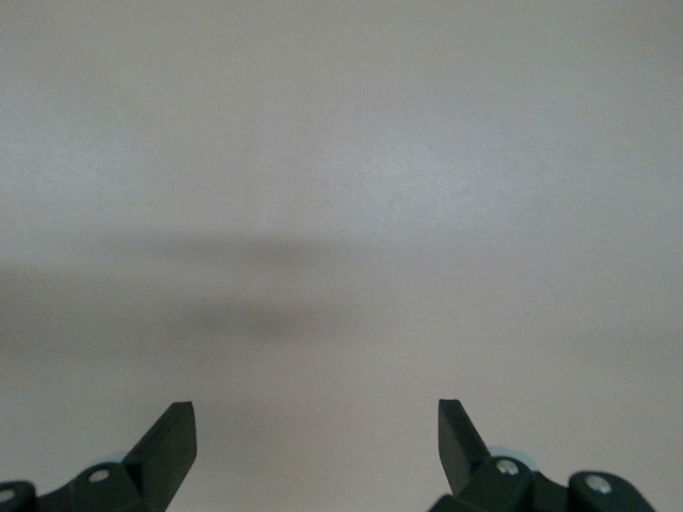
the point at [118, 422] distance to camera: 0.503 meters
estimated depth of the point at [276, 73]: 0.443 meters
the point at [555, 267] depth: 0.462 meters
the point at [435, 148] distance from viewpoint: 0.448 meters
Euclidean distance the point at [414, 158] to the point at [118, 422]: 0.474 meters
3D dist the point at [276, 73] to the point at [425, 140]: 0.176 meters
distance from camera to the point at [431, 353]: 0.479 meters
